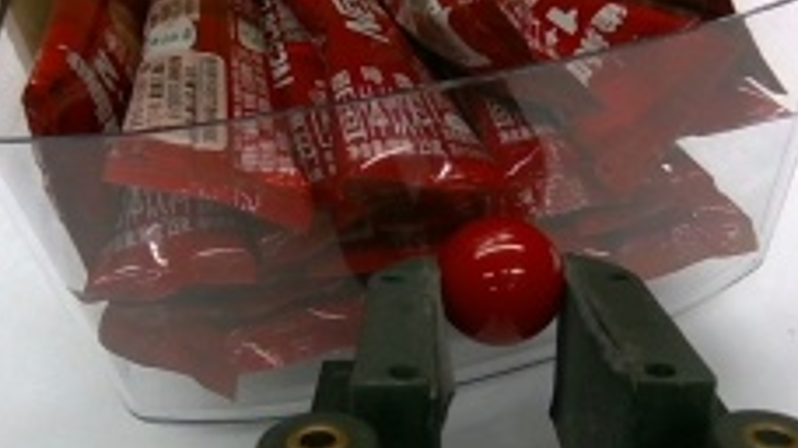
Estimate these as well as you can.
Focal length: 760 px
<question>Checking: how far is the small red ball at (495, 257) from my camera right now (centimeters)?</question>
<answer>About 9.6 centimeters.</answer>
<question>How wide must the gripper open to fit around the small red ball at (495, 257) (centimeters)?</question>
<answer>About 1.5 centimeters.</answer>
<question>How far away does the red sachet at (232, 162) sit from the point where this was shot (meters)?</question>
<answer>About 0.090 meters.</answer>
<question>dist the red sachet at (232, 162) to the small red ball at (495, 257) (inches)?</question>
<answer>About 1.3 inches.</answer>
